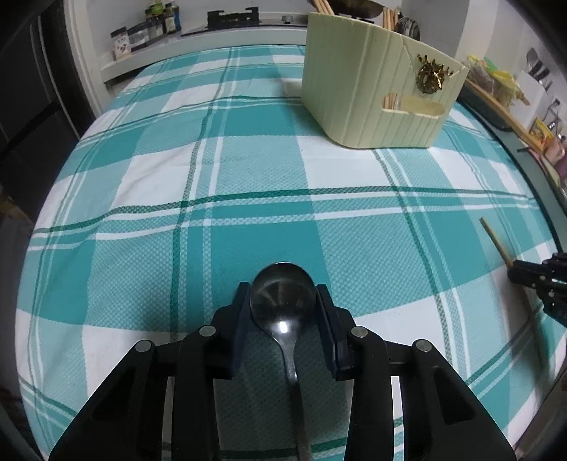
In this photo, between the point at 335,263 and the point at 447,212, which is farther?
the point at 447,212

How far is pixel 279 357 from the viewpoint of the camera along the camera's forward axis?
0.355ft

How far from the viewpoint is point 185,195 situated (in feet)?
0.53

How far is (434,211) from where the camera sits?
16.5 cm

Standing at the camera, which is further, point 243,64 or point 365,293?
point 243,64

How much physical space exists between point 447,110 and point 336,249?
216 millimetres

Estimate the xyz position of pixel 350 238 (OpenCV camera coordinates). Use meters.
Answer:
(0.048, 0.002, 0.148)

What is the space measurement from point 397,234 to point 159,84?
46.4cm

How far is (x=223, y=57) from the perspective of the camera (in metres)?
0.36

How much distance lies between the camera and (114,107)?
26.7 centimetres

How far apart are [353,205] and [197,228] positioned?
0.12 metres

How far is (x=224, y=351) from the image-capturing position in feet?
0.24

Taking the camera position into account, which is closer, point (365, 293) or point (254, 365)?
point (254, 365)

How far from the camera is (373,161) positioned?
0.19 metres

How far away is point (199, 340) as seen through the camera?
7.2 cm

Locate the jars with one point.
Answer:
(122, 44)

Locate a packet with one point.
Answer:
[540,133]

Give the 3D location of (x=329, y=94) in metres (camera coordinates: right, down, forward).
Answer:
(0.046, -0.136, 0.176)

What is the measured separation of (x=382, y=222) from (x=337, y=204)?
0.04 meters
